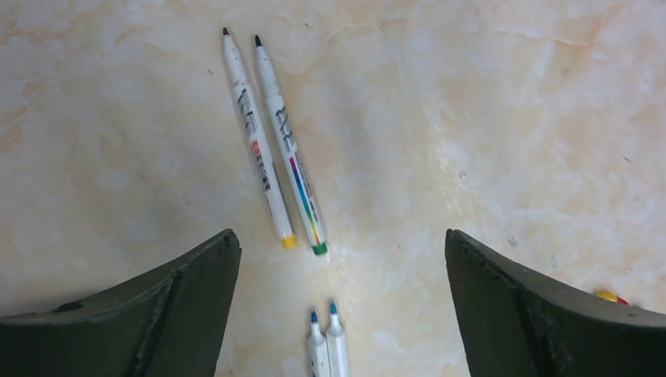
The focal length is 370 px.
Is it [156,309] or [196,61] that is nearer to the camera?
[156,309]

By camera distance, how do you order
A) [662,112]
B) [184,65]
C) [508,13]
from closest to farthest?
1. [184,65]
2. [508,13]
3. [662,112]

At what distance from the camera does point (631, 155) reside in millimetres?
257

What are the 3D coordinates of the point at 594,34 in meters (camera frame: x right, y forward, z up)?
(0.178, 0.242, 0.105)

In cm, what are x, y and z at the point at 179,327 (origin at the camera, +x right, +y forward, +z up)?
(-4.0, 9.6, -3.7)

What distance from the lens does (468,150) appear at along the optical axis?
9.47 inches

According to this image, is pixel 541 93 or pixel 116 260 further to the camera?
pixel 541 93

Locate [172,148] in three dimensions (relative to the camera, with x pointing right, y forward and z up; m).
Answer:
(-0.095, 0.217, 0.024)

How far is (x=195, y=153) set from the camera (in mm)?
219

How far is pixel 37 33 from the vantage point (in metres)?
0.20

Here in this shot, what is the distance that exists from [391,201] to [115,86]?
0.18 meters

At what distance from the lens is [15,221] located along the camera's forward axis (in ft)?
0.69

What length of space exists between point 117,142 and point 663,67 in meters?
0.37

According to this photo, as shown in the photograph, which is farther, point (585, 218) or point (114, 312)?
point (585, 218)

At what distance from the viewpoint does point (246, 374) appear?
0.24 meters

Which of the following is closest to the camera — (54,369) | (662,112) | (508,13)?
(54,369)

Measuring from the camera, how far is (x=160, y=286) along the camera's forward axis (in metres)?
0.09

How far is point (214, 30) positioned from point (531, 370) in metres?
0.22

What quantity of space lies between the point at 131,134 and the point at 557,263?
29.8 cm

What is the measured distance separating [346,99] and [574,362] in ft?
0.61

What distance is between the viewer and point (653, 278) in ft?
0.89

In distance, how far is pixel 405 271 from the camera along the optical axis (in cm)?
24.5

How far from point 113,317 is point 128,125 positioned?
0.17 m
